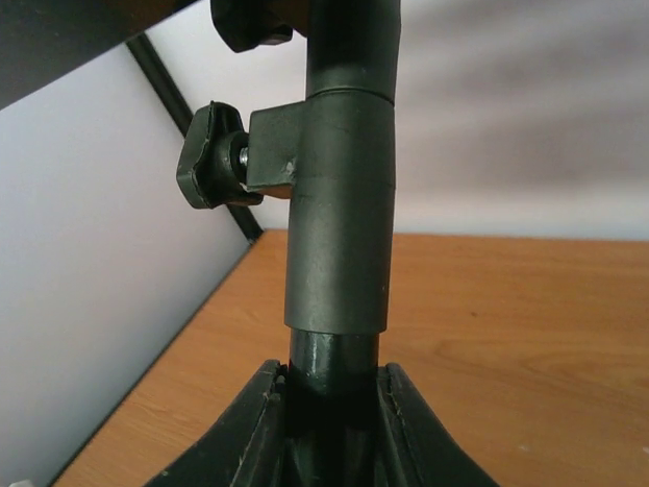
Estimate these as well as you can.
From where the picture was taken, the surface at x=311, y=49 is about 9.0 cm away.
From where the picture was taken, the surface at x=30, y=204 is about 56.4 cm away.
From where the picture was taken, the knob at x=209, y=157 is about 12.0 cm away.
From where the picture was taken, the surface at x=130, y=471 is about 49.7 cm away.
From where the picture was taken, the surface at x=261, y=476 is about 5.5 cm away.
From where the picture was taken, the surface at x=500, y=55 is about 42.3 cm away.
